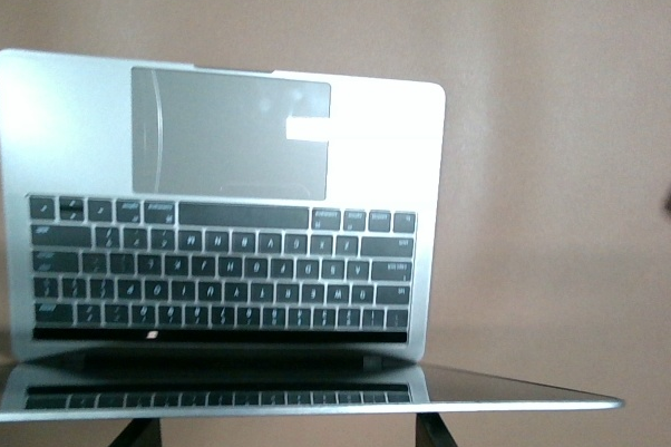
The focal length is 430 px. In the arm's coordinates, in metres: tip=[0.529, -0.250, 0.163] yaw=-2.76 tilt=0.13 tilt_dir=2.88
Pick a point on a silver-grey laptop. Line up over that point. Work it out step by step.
Silver-grey laptop: pixel (194, 209)
Spot straight below the gripper: (281, 306)
Gap right in the image ~ -0.059 m
Gap up in the image ~ 0.074 m
Image right, in the arm's axes = (cos(yaw), sin(yaw)) = (cos(-2.76), sin(-2.76)) = (-0.928, -0.372)
Image up, in the arm's axes = (-sin(yaw), cos(yaw)) = (0.372, -0.928)
Move = gap right * image right + gap up * image up = -0.059 * (-0.928, -0.372) + 0.074 * (0.372, -0.928) = (0.082, -0.047) m
New position = tip + move = (0.529, -0.250) + (0.082, -0.047) = (0.611, -0.297) m
Length of the move = sqrt(0.082**2 + (-0.047)**2) = 0.095 m
Lined up to begin with (within 0.02 m)? 0.095 >= 0.02, so no
